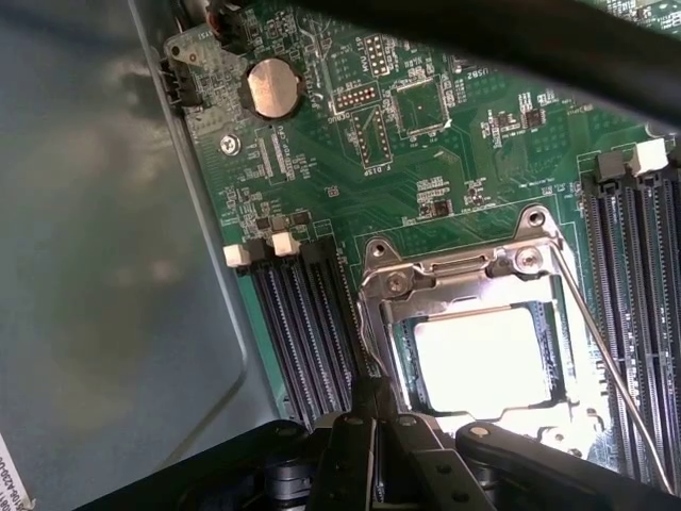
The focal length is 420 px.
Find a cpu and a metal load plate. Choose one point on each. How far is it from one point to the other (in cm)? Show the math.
Cpu: pixel (485, 361), depth ≈ 15.3 cm
Metal load plate: pixel (459, 278), depth ≈ 14.9 cm
Difference across the image ≈ 3.3 cm
Depth difference = 15.3 - 14.9 = 0.4 cm
Total distance = √(difference across the image² + depth difference²) = √(3.3² + 0.4²) = 3.3 cm
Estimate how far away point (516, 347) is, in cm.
14.9
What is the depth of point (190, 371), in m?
0.146
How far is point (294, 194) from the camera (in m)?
0.162
